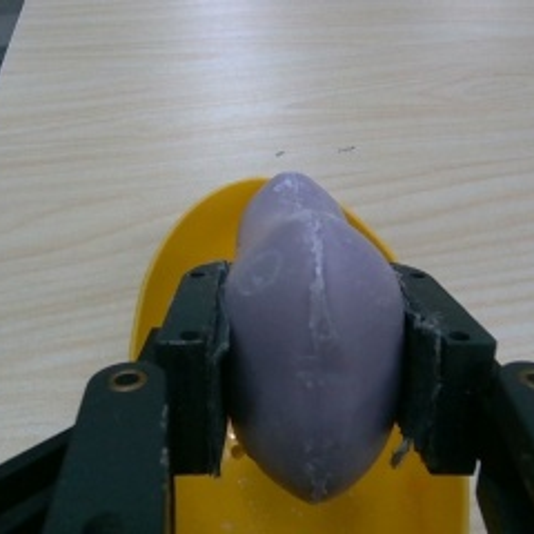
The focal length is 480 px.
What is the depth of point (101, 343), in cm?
18.4
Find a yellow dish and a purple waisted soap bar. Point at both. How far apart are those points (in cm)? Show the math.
Yellow dish: at (216, 510), depth ≈ 14.9 cm
Purple waisted soap bar: at (312, 285), depth ≈ 7.5 cm
Gap in the image plane ≈ 7.6 cm
Depth gap = 14.9 - 7.5 = 7.4 cm
Total distance = √(gap in the image plane² + depth gap²) = √(7.6² + 7.4²) = 10.6 cm
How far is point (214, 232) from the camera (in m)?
0.155
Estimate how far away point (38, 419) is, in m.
0.168
